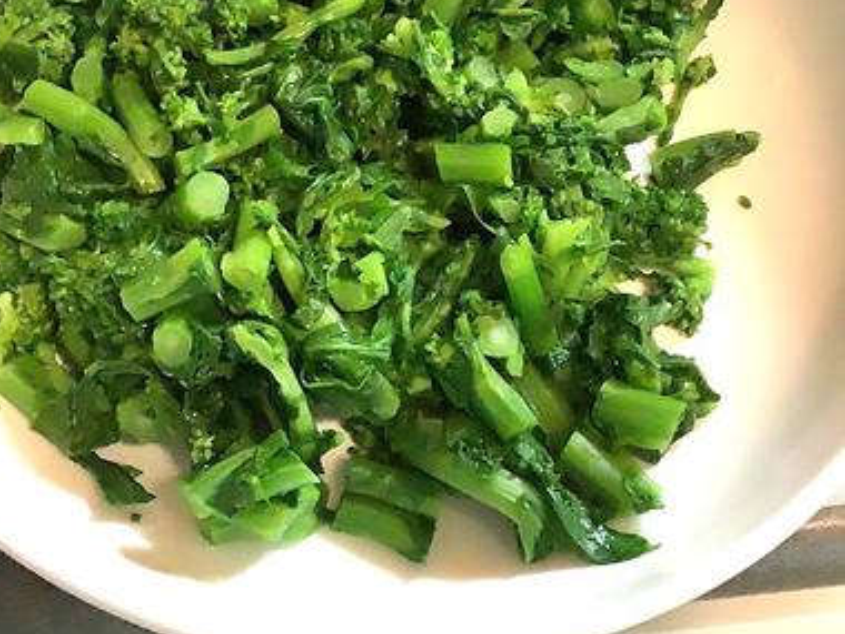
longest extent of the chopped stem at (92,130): 0.038 m
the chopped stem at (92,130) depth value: 0.550 m
